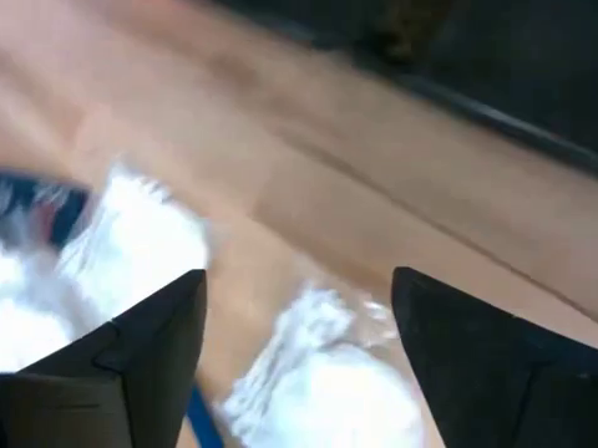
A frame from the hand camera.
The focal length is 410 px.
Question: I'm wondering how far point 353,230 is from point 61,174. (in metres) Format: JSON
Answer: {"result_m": 0.195}

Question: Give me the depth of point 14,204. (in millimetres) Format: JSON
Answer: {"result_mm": 247}

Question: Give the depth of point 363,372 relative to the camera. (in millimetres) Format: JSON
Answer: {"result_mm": 186}

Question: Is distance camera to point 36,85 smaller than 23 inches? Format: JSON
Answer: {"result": true}

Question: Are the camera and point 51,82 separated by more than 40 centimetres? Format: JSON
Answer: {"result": false}

